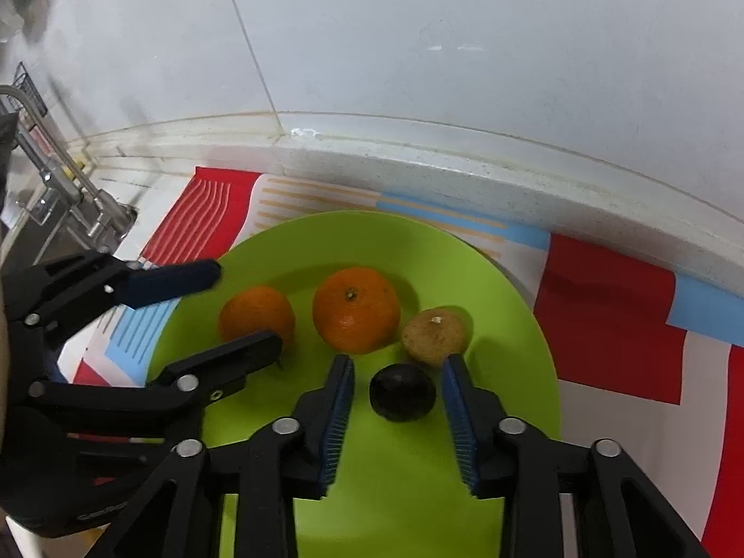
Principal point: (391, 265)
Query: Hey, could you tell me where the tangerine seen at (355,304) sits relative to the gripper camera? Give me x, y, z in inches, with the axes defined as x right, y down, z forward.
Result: -0.7, 0.5, 5.5
